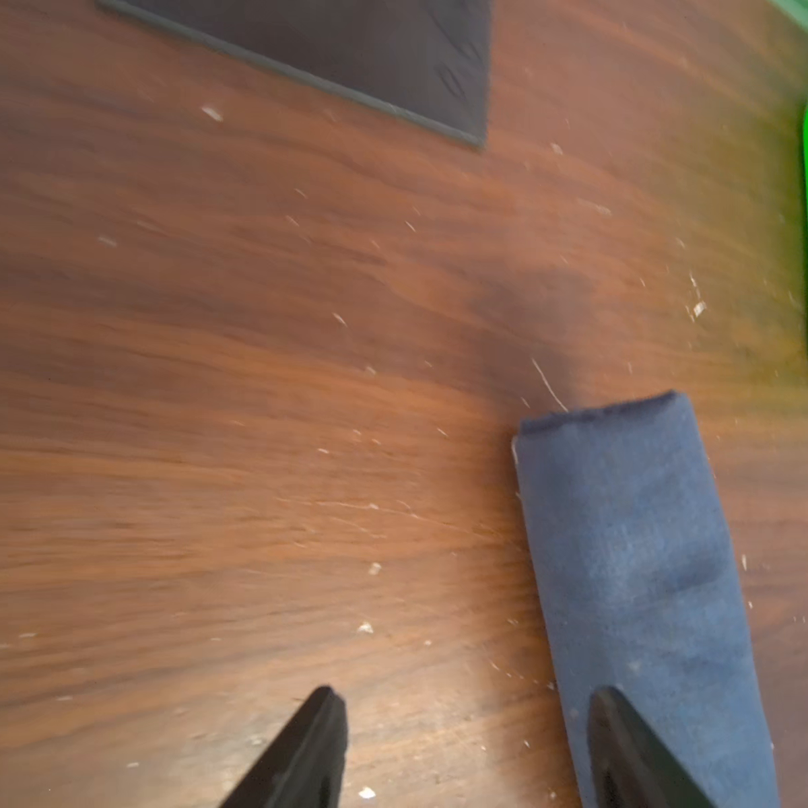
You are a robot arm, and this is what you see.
How far are the fingers' ends from the fabric at (629,534) (cm)? Answer: 9.4 cm
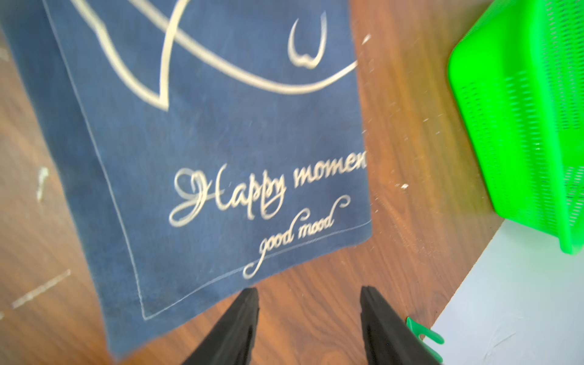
How far are the fingers' ends from the fabric at (195,103) (cm)? Answer: 13.2 cm
